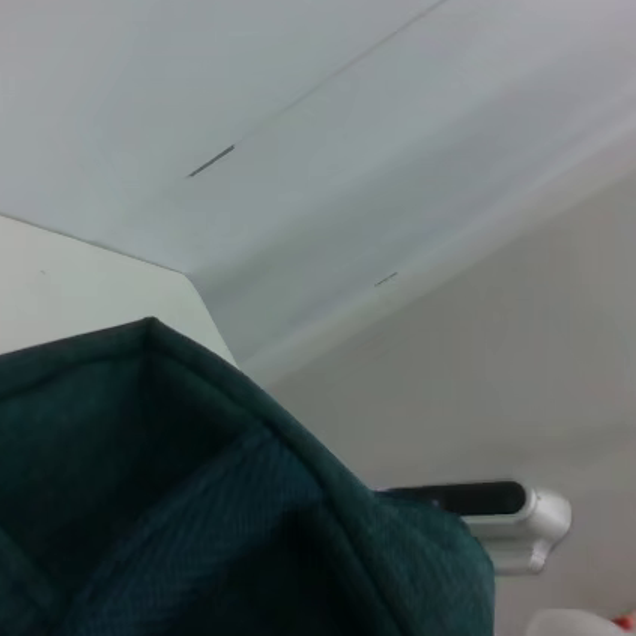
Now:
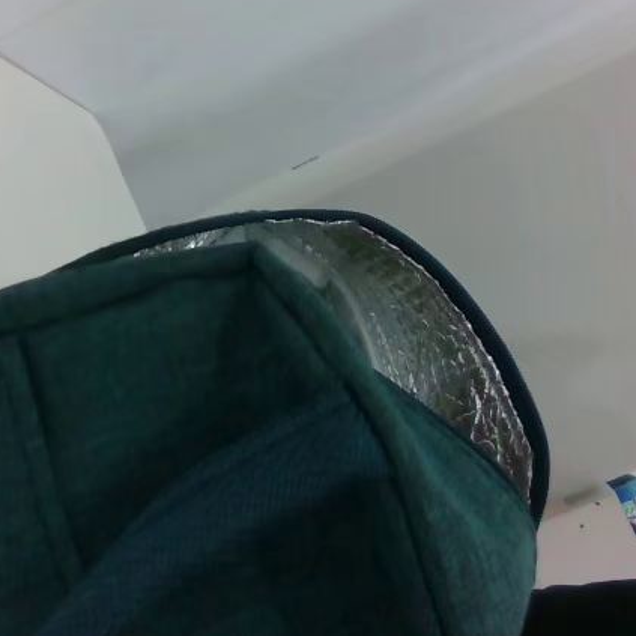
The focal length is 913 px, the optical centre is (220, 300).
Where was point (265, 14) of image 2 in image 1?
[325, 175]
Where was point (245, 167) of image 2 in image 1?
[328, 292]
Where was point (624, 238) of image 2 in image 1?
out of view
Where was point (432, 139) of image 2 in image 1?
[506, 241]
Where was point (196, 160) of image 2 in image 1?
[281, 293]
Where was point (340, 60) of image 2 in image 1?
[401, 196]
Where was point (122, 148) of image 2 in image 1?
[213, 294]
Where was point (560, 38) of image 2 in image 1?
[613, 142]
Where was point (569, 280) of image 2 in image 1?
out of view
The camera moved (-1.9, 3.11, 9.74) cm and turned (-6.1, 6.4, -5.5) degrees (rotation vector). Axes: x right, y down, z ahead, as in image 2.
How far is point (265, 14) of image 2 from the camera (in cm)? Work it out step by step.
In image 1: (325, 175)
Lens distortion: small
Without the rotation = (325, 175) rotated by (6.1, -6.4, 5.5) degrees = (240, 81)
Disparity in y = 81 - 14 = 67 px
Pixels from centre = 81 - 300 = -219 px
Depth = (focal length * move down - pixels from centre * move ahead) / disparity = (913 * 3.11 - (-219) * 9.74) / 67 = (2839.43 - (-2133.06)) / 67 = 4972.49 / 67 = 74.2 cm
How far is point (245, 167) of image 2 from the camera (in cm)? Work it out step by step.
In image 1: (328, 292)
Lens distortion: small
Without the rotation = (328, 292) rotated by (6.1, -6.4, 5.5) degrees = (231, 200)
Disparity in y = 200 - 167 = 33 px
Pixels from centre = 200 - 300 = -100 px
Depth = (focal length * move down - pixels from centre * move ahead) / disparity = (913 * 3.11 - (-100) * 9.74) / 33 = (2839.43 - (-974)) / 33 = 3813.43 / 33 = 115.6 cm
